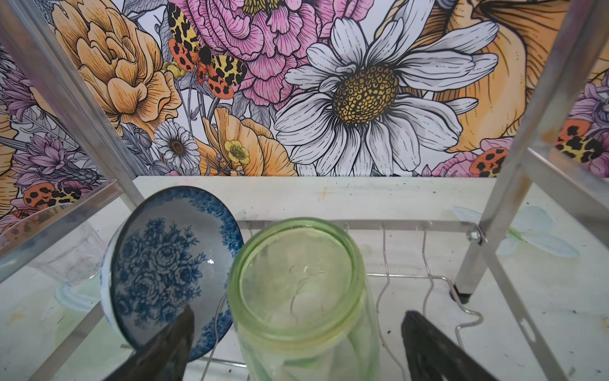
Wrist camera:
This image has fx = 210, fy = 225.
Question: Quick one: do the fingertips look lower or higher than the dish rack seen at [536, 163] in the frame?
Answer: Lower

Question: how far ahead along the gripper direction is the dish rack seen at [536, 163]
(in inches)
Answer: ~1.9 inches

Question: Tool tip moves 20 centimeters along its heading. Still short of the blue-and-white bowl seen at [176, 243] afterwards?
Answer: No

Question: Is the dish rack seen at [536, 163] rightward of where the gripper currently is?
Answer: Yes

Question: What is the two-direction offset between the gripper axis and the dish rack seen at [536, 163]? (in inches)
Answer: Right: 5.1 inches, then up: 2.1 inches

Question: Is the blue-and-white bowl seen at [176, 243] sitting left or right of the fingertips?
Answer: Left

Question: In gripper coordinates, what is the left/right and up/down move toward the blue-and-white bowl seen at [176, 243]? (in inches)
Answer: Left: 4.4 inches, then down: 1.4 inches

